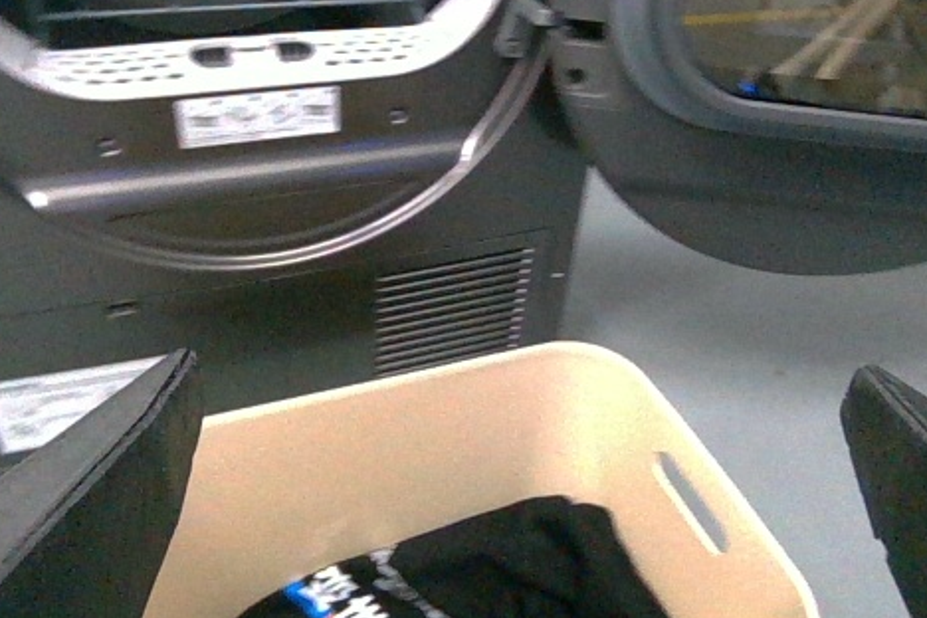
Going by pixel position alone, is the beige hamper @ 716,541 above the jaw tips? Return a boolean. False.
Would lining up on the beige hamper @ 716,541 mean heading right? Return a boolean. True
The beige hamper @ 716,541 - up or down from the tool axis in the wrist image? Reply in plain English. Down.
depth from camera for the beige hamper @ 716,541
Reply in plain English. The beige hamper @ 716,541 sits about 18.6 inches away.
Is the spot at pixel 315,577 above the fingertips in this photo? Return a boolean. False.
